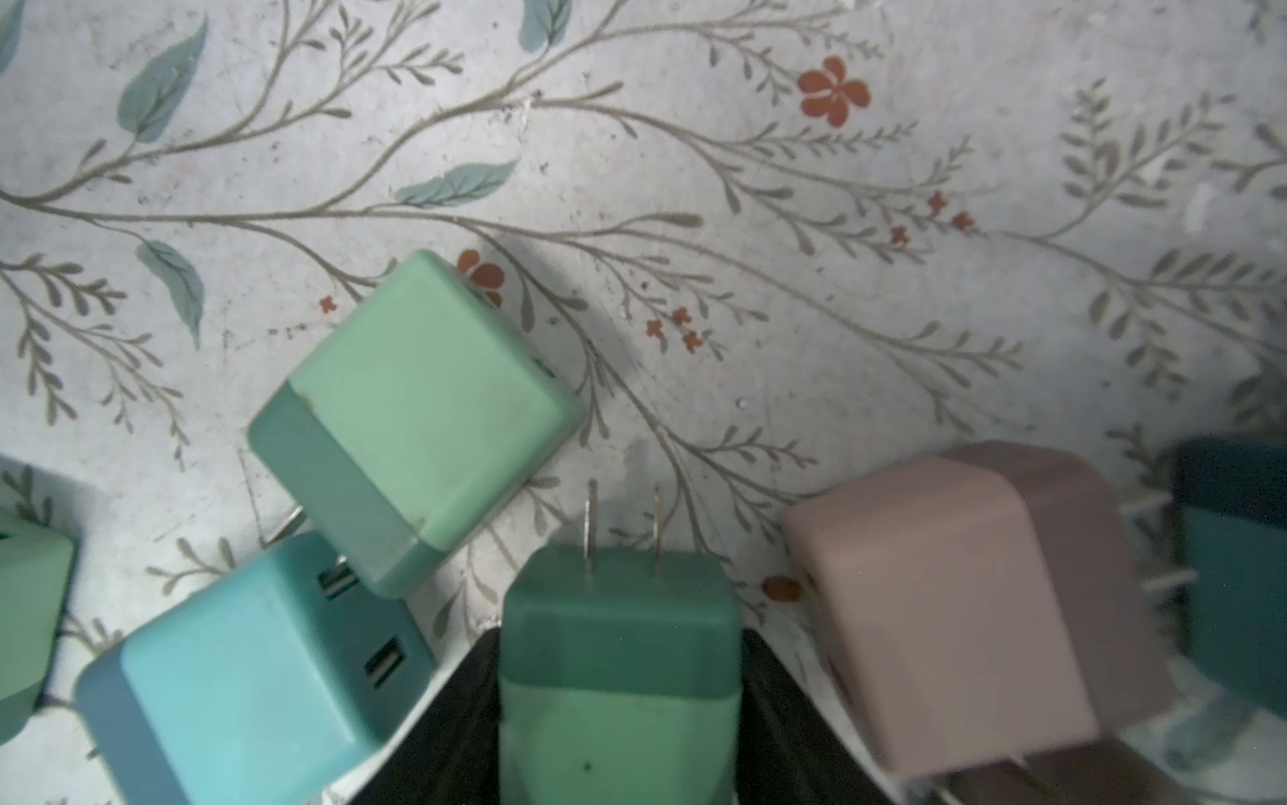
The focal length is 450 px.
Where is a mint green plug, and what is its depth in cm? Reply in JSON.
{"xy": [422, 412], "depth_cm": 7.7}
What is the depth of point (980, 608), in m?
0.07
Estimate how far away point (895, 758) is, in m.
0.07
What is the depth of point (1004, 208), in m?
0.10
